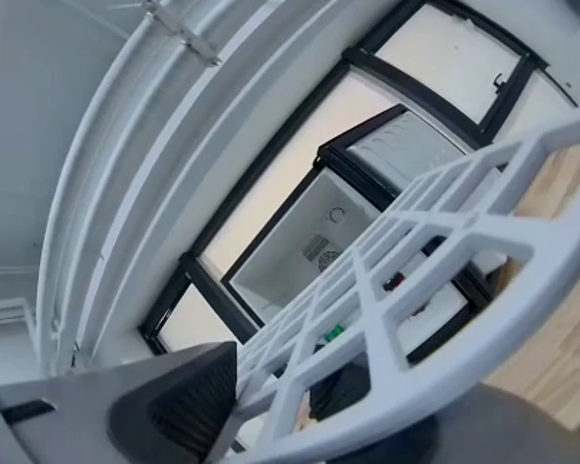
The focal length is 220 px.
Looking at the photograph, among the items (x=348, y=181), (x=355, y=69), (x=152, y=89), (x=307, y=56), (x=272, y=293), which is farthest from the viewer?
(x=355, y=69)

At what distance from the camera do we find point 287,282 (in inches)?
27.62

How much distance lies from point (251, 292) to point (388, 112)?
2.018 feet

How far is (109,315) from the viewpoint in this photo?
4.247 ft

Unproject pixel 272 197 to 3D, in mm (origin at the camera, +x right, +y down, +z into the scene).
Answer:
(-103, -200, 1238)

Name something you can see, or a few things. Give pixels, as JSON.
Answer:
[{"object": "shelf", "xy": [431, 280]}]

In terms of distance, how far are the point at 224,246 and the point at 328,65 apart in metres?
1.250

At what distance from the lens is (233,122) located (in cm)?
96.5

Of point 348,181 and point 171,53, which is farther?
point 171,53

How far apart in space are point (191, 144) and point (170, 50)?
0.476 m

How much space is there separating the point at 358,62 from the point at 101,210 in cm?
157.1

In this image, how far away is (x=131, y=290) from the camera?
1202mm

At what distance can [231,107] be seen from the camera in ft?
3.231

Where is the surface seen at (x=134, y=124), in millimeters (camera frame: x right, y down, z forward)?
(-648, -463, 729)

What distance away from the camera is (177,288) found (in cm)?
139.5

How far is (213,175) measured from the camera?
1.043m

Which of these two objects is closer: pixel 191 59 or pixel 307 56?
pixel 191 59

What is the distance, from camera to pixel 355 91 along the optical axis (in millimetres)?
1099
